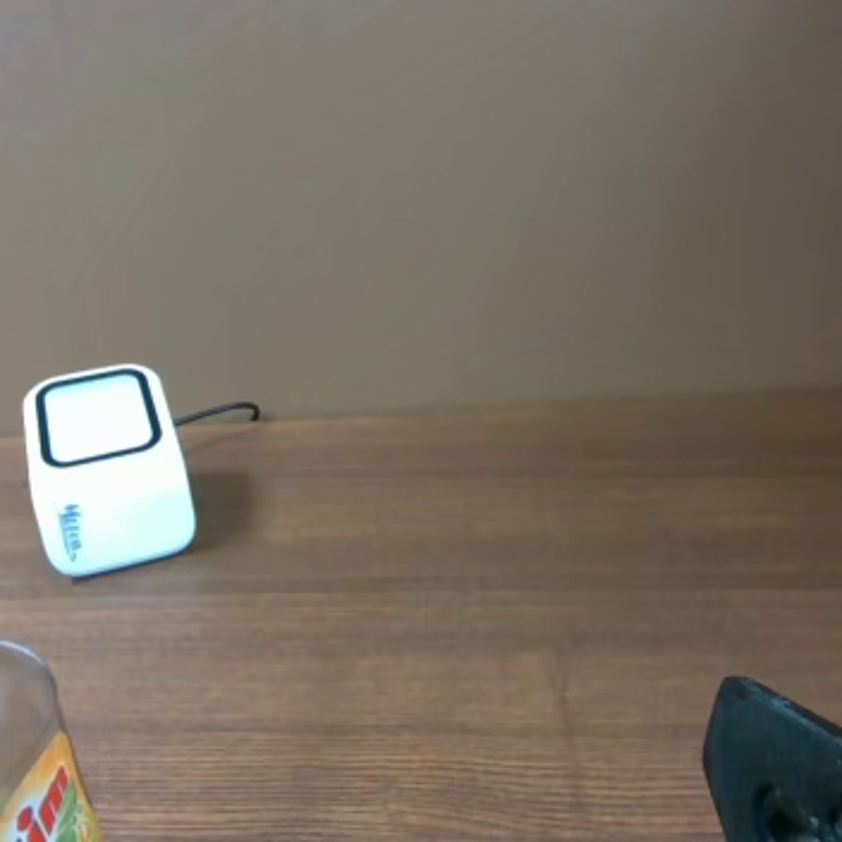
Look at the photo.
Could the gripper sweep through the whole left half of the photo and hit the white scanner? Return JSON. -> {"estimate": "yes"}
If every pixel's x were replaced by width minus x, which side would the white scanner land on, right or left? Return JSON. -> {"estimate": "right"}
